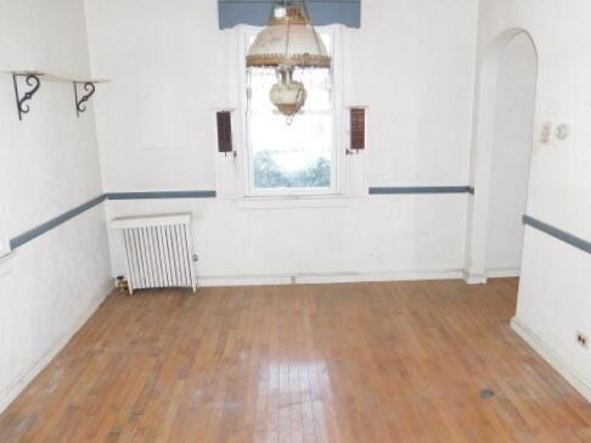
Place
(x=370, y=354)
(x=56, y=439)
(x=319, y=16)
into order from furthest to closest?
(x=319, y=16)
(x=370, y=354)
(x=56, y=439)

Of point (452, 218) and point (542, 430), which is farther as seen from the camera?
point (452, 218)

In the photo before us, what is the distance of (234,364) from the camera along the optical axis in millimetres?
3500

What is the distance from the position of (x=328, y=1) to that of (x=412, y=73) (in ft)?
3.17

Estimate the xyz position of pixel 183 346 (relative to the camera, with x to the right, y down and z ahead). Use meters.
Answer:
(-0.83, 0.92, 3.77)

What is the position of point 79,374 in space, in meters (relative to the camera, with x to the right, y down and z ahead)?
(-1.43, 1.01, 3.41)

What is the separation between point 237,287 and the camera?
496 cm

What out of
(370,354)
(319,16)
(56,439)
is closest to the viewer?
(56,439)

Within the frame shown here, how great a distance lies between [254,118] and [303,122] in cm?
45

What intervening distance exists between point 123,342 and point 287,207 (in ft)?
6.21

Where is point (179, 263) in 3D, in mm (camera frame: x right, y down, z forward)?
(-1073, 390, 4765)

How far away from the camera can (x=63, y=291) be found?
3.86 metres

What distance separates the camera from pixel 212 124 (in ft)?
15.3

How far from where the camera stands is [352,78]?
15.3 ft

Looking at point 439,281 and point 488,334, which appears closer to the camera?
point 488,334

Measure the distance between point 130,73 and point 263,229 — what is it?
1.82 metres

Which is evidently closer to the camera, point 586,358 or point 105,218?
point 586,358

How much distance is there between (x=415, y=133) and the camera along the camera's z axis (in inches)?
188

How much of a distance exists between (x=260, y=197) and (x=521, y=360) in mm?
2590

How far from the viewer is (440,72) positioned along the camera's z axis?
467 centimetres

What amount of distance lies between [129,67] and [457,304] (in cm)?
354

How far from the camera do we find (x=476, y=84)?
15.3 feet

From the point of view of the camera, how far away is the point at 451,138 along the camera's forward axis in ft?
15.8
